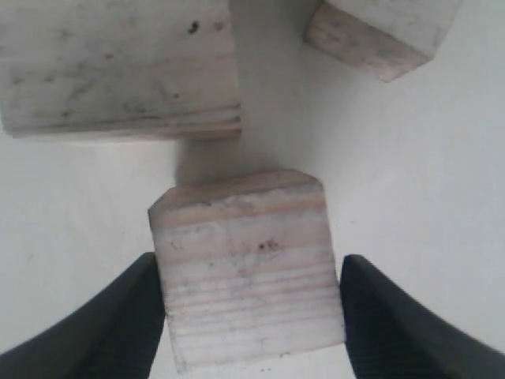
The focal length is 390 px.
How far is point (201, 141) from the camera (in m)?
0.160
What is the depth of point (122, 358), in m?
0.084
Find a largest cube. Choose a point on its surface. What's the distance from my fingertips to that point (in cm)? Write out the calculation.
Where the fingertips would meet: at (249, 277), depth ≈ 12.0 cm
Largest cube: at (245, 253), depth ≈ 10.7 cm
Forward = object depth − fingertip depth = 10.7 − 12.0 = -1.3 cm
Right of the fingertips ≈ -0.1 cm
Down from the fingertips ≈ -1.0 cm
Distance = √(forward² + right² + down²) = √((-1.3)² + (-0.1)² + (-1.0)²) = 1.6 cm
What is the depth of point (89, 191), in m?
0.160
